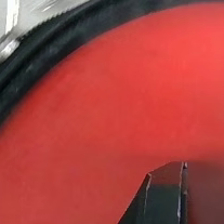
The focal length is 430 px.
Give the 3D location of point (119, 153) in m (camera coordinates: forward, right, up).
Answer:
(0.106, 0.002, -0.010)

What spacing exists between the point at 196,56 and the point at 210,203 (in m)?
0.043

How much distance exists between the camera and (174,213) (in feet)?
0.237

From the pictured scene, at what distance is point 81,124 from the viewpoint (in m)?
0.111

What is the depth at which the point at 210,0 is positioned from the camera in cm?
12.6

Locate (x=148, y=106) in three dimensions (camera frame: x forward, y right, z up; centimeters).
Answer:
(11.1, 1.0, 0.1)

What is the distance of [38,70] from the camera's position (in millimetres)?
119

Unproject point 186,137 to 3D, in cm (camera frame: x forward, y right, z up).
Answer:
(10.6, 1.9, -0.7)

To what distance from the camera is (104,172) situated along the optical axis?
0.104 metres

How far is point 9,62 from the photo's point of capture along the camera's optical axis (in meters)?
0.118

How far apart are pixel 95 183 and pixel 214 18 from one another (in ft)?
0.194

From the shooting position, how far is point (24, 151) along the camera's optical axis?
0.357 ft

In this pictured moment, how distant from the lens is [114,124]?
11.0cm

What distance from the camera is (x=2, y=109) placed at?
0.373 feet
